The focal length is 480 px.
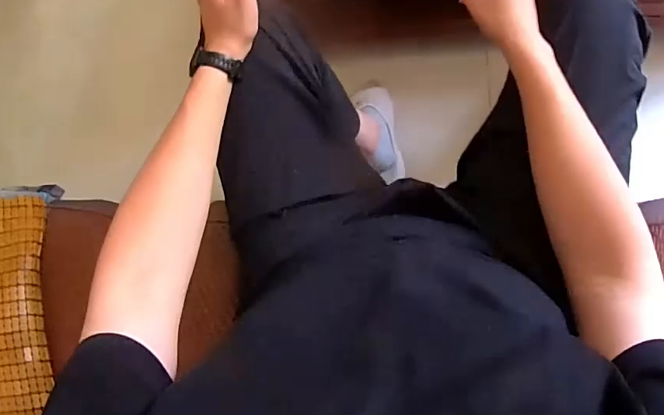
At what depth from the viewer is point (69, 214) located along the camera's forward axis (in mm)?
929

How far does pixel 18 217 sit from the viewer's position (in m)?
0.84

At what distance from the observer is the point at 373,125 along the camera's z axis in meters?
0.94

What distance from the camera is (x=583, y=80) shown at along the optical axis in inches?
17.04

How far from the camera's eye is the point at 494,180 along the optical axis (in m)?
0.51

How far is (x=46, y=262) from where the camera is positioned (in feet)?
2.77

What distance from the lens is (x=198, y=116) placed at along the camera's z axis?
447 millimetres

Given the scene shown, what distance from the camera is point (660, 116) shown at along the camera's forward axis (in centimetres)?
89.9

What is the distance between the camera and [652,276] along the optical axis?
0.33 metres
